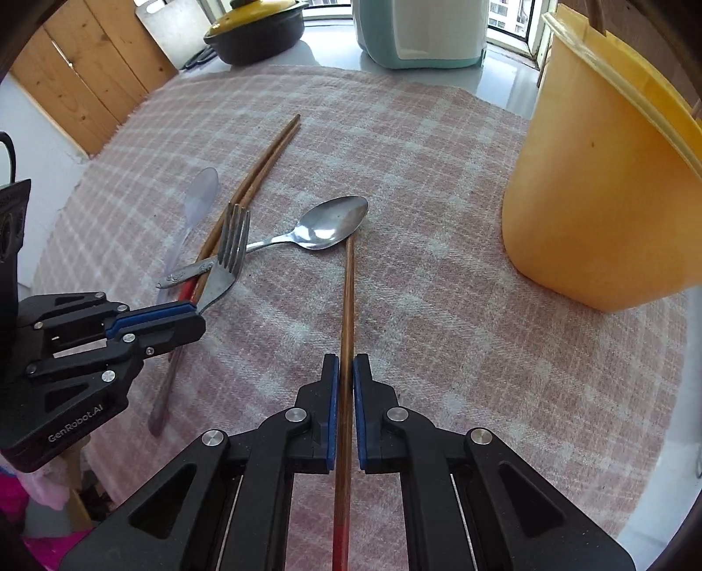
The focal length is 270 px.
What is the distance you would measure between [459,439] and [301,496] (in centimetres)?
11.1

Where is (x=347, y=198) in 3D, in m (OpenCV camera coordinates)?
(0.001, -0.060, 0.166)

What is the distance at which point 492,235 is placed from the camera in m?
0.153

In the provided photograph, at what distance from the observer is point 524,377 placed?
12.6 centimetres

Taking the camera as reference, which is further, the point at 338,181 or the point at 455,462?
the point at 338,181

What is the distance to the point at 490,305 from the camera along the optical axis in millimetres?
141

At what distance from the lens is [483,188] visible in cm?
16.4

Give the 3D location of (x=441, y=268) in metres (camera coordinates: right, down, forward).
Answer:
(0.056, -0.014, 0.152)

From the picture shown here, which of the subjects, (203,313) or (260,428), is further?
(203,313)

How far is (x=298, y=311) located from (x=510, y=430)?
14.5cm

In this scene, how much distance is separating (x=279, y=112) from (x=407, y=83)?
13.4 cm

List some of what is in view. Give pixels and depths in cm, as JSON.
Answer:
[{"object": "single chopstick", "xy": [348, 307], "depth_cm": 14.0}]

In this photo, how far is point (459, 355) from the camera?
0.448 ft

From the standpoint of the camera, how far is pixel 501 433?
119 millimetres

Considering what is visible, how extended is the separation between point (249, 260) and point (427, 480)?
0.162 meters

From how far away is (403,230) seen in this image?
0.534ft

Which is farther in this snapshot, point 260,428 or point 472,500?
point 260,428

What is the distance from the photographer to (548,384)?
0.397ft
